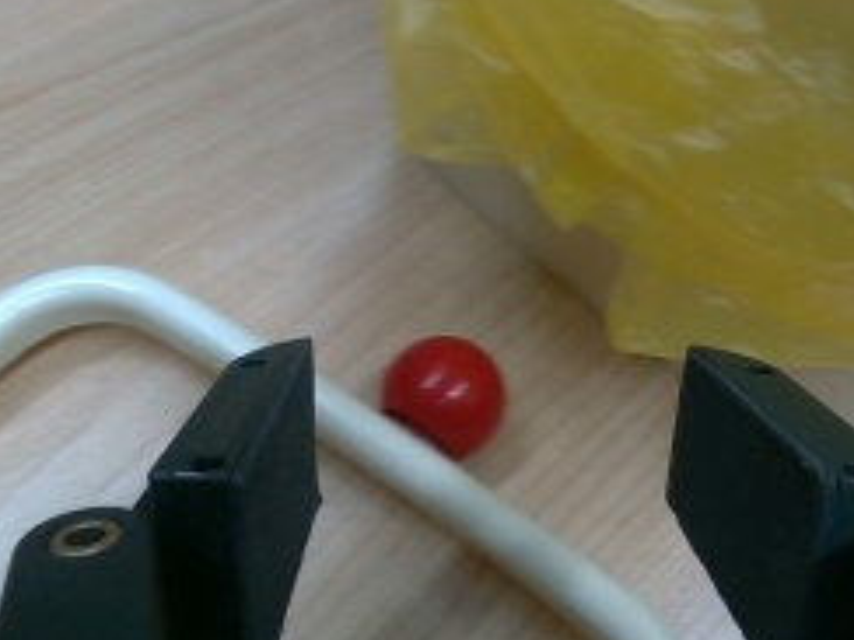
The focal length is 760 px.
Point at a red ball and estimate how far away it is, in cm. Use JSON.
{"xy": [446, 393], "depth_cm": 14.3}
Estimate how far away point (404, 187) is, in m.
0.190
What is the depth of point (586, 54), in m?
0.106
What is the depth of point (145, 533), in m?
0.070
